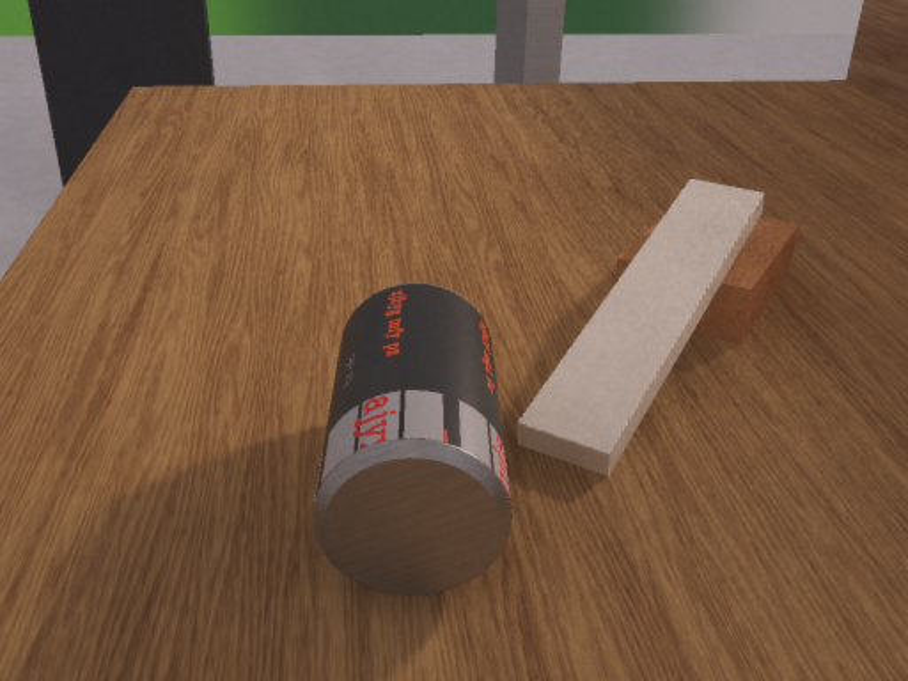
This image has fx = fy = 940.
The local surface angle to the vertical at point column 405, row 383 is 85°.
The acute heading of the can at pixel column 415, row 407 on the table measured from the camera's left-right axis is 89°.
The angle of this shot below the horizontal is 29°.
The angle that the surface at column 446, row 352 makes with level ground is 20°.
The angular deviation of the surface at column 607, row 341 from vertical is 77°.
